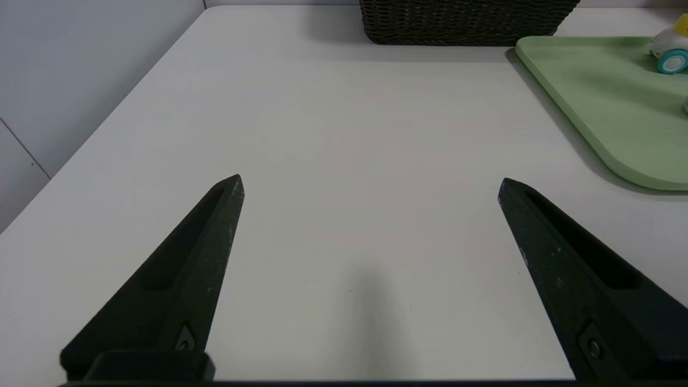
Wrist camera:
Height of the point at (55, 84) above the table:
43mm.
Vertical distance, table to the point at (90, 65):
37mm.
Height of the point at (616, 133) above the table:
0mm.
